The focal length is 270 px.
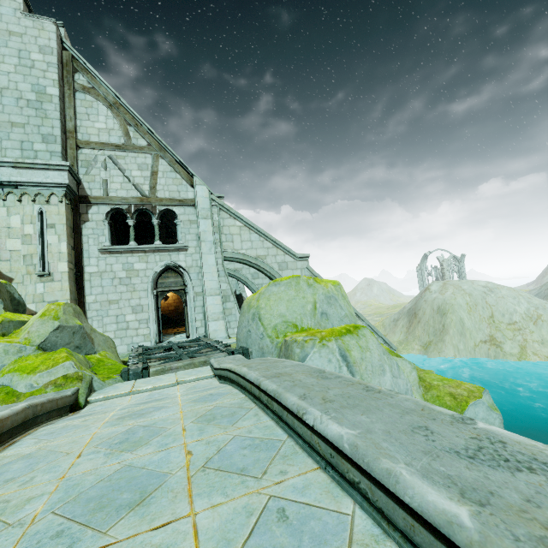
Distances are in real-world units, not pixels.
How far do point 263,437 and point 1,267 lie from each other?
37.8 ft

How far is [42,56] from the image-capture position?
34.8 feet

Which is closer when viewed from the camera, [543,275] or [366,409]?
[366,409]

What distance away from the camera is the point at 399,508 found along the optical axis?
1.03 m

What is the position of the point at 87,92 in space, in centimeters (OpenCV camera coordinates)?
(-785, -767, 1155)

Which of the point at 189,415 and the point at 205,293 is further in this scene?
the point at 205,293

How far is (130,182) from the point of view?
11.8 m

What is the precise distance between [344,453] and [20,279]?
12.0 meters

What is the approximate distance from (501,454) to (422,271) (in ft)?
232

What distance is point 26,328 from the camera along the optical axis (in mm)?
6449

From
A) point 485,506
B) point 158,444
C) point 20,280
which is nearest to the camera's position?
point 485,506

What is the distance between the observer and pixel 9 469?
7.33ft

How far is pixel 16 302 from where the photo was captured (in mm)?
8055

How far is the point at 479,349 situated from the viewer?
101 ft

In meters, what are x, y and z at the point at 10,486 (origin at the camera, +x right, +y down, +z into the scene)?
(-1.89, 1.52, 1.96)

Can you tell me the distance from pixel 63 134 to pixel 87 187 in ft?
7.04

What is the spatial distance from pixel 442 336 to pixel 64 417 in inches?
1481

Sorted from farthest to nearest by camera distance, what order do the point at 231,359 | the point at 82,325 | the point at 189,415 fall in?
1. the point at 82,325
2. the point at 231,359
3. the point at 189,415

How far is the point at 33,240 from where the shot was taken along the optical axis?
31.4 feet

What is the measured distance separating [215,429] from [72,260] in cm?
1074

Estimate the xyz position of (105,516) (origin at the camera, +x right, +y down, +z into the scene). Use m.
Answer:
(-0.93, 1.35, 1.52)

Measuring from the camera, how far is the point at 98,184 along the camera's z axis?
11344mm

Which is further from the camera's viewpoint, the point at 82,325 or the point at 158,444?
the point at 82,325
